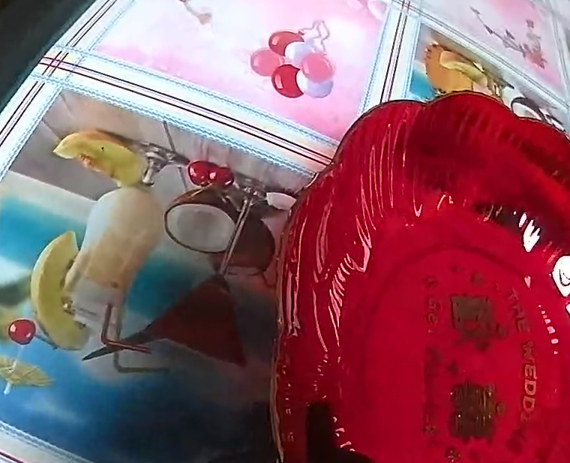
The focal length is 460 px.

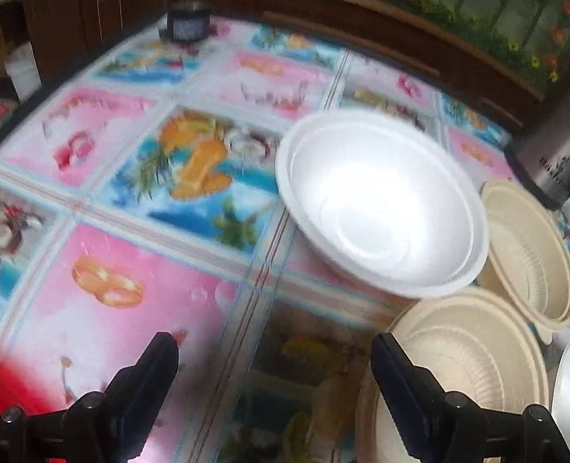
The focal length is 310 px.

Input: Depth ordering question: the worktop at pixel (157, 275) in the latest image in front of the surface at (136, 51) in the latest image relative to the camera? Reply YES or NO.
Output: YES.
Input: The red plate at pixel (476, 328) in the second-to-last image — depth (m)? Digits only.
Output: 0.171
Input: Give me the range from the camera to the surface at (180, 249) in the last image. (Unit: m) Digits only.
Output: 0.190
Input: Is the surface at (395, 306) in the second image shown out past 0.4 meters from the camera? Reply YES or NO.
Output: NO.
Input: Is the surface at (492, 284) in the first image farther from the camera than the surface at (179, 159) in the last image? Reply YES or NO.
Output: NO.
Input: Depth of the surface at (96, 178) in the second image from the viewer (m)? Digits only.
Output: 0.207
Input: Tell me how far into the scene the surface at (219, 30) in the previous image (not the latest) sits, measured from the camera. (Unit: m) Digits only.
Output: 0.207
